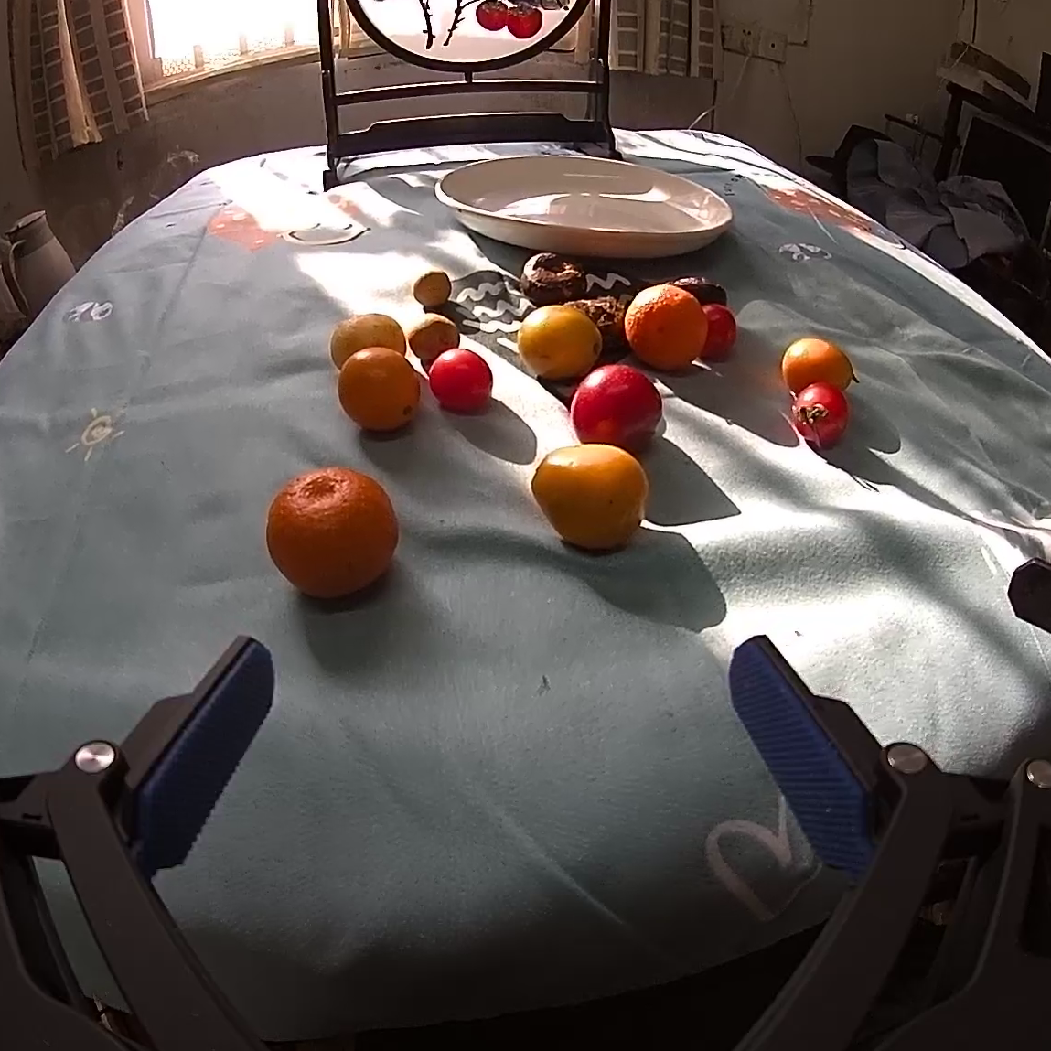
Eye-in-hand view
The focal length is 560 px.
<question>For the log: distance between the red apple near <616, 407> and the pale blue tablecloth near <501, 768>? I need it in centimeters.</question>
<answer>14.4 cm.</answer>
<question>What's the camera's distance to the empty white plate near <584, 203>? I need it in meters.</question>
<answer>0.489 m.</answer>
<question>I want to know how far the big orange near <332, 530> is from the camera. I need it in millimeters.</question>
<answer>173 mm.</answer>
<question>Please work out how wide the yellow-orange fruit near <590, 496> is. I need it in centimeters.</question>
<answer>4.1 cm.</answer>
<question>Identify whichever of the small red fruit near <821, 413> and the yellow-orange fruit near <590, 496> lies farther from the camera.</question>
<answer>The small red fruit.</answer>
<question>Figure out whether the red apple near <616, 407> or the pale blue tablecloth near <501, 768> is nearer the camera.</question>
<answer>The pale blue tablecloth.</answer>
